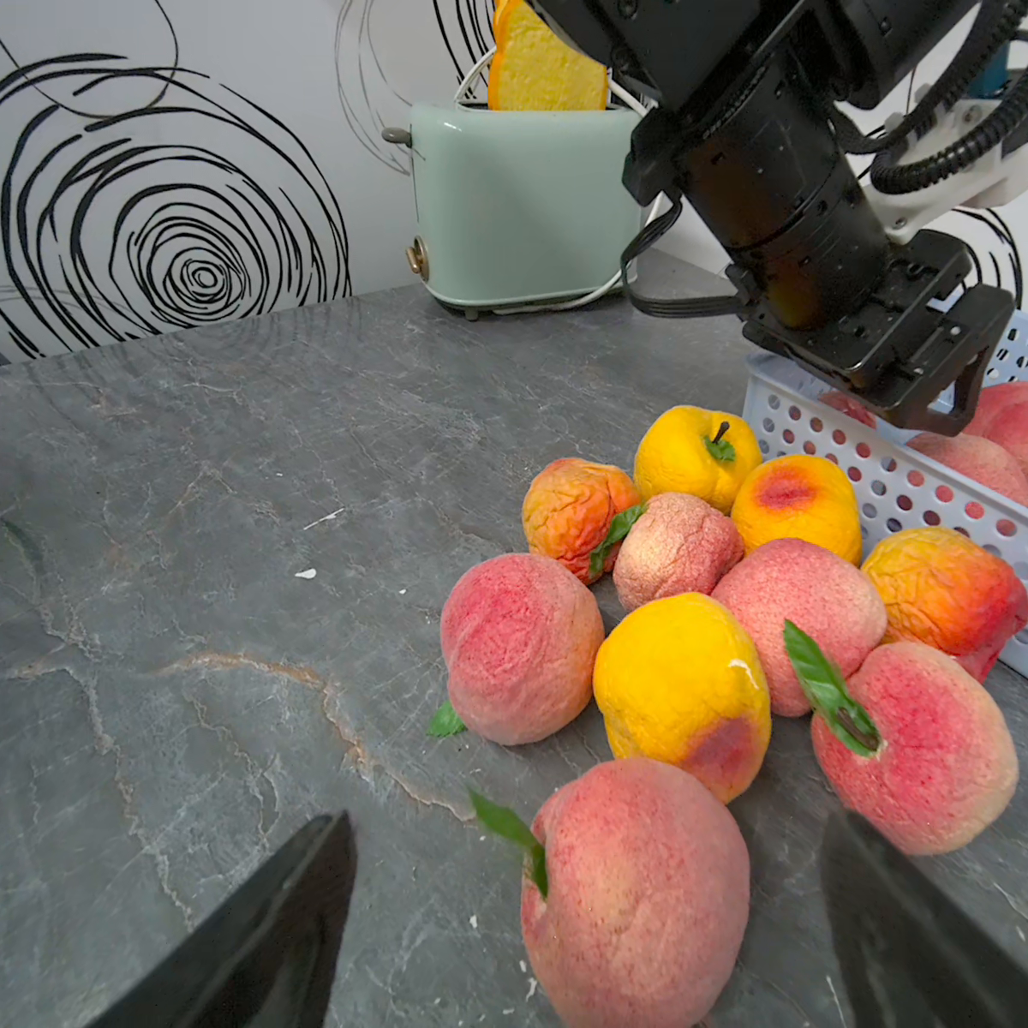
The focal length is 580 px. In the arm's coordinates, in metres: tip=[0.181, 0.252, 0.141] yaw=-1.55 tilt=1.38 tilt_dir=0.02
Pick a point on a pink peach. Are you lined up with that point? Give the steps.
Pink peach: pixel (638, 889)
Going straight down, the gripper lands at: (584, 1009)
Error right in the image ≈ 0.013 m
Error up in the image ≈ 0.021 m
Image right, in the arm's axes = (cos(yaw), sin(yaw)) = (cos(-1.55), sin(-1.55)) = (0.021, -1.000)
Image up, in the arm's axes = (-sin(yaw), cos(yaw)) = (1.000, 0.021)
Move = error right · image right + error up · image up = 0.013 · (0.021, -1.000) + 0.021 · (1.000, 0.021) = (0.021, -0.013) m
New position = tip + move = (0.181, 0.252) + (0.021, -0.013) = (0.202, 0.239) m
Distance to move = √(0.021² + (-0.013)²) = 0.025 m
Lined up (within 0.02 m)? 0.025 ≥ 0.02, so no
